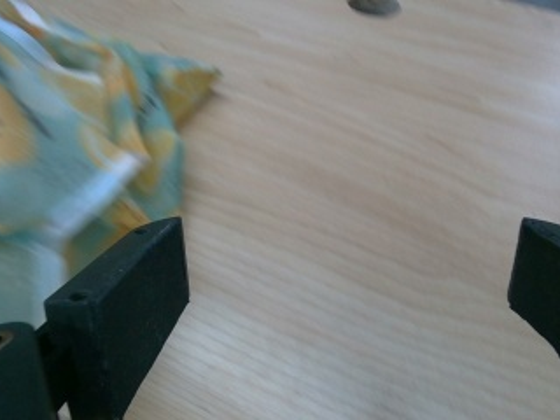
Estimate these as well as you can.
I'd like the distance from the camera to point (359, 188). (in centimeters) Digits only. 21.0
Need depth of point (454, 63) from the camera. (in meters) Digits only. 0.284
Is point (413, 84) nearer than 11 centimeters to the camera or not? no
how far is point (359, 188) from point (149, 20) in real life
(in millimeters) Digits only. 233
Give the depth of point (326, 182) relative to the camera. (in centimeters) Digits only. 21.2
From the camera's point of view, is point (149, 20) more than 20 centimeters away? yes
